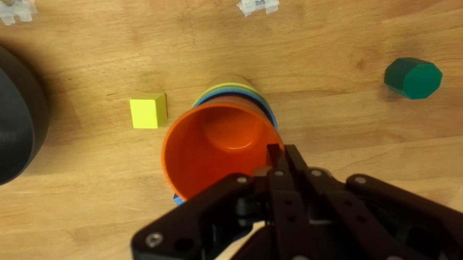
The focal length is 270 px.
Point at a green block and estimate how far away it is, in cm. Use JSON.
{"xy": [414, 78], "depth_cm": 26.9}
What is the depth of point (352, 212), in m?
0.092
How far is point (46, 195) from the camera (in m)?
0.372
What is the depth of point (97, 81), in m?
0.306
